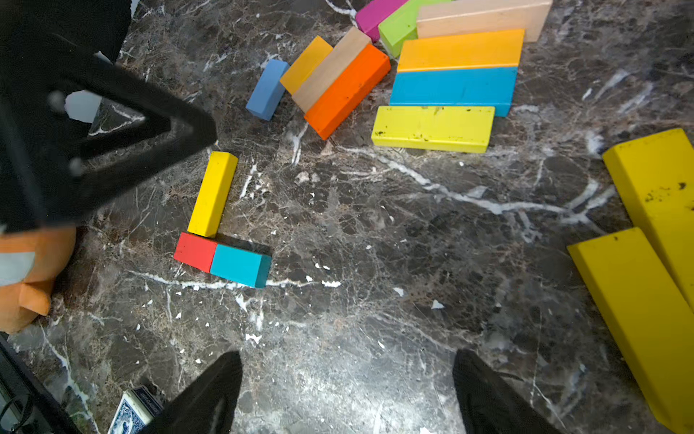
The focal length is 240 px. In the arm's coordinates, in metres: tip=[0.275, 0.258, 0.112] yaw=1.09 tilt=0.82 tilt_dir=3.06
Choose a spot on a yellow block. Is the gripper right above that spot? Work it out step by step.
Yellow block: pixel (213, 194)
Spot straight below the gripper: (395, 331)
Error right in the picture ≈ -0.190 m
Error up in the picture ≈ 0.122 m
Picture right, in the arm's axes = (cos(yaw), sin(yaw)) = (cos(1.09), sin(1.09)) = (0.462, 0.887)
Picture up, in the arm's axes = (-sin(yaw), cos(yaw)) = (-0.887, 0.462)
Move = error right × picture right + error up × picture up = -0.190 × (0.462, 0.887) + 0.122 × (-0.887, 0.462) = (-0.196, -0.112) m
Goal = tip + move = (0.275, 0.258) + (-0.196, -0.112) = (0.079, 0.146) m
Distance to move = √((-0.196)² + (-0.112)²) = 0.226 m
Lined up (within 0.02 m)? 0.226 ≥ 0.02, so no
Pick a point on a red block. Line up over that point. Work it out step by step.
Red block: pixel (195, 251)
Spot straight below the gripper: (395, 331)
Error right in the picture ≈ -0.206 m
Error up in the picture ≈ 0.065 m
Picture right, in the arm's axes = (cos(yaw), sin(yaw)) = (cos(1.09), sin(1.09)) = (0.462, 0.887)
Picture up, in the arm's axes = (-sin(yaw), cos(yaw)) = (-0.887, 0.462)
Move = error right × picture right + error up × picture up = -0.206 × (0.462, 0.887) + 0.065 × (-0.887, 0.462) = (-0.153, -0.153) m
Goal = tip + move = (0.275, 0.258) + (-0.153, -0.153) = (0.122, 0.105) m
Distance to move = √((-0.153)² + (-0.153)²) = 0.216 m
Lined up before moving (within 0.02 m)? 0.216 ≥ 0.02, so no
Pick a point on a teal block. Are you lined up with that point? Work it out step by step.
Teal block: pixel (239, 264)
Spot straight below the gripper: (395, 331)
Error right in the picture ≈ -0.143 m
Error up in the picture ≈ 0.049 m
Picture right, in the arm's axes = (cos(yaw), sin(yaw)) = (cos(1.09), sin(1.09)) = (0.462, 0.887)
Picture up, in the arm's axes = (-sin(yaw), cos(yaw)) = (-0.887, 0.462)
Move = error right × picture right + error up × picture up = -0.143 × (0.462, 0.887) + 0.049 × (-0.887, 0.462) = (-0.110, -0.104) m
Goal = tip + move = (0.275, 0.258) + (-0.110, -0.104) = (0.165, 0.154) m
Distance to move = √((-0.110)² + (-0.104)²) = 0.151 m
Lined up (within 0.02 m)? 0.151 ≥ 0.02, so no
